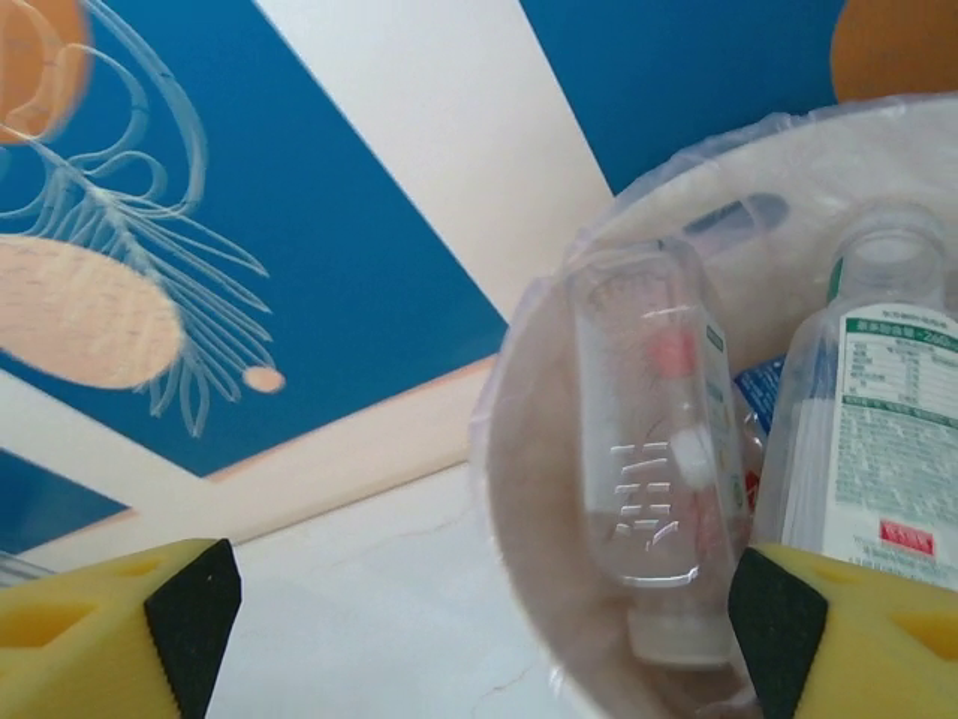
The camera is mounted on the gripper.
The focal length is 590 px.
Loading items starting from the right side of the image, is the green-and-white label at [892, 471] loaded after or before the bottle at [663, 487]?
Before
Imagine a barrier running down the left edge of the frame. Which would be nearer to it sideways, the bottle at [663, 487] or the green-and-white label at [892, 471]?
The bottle
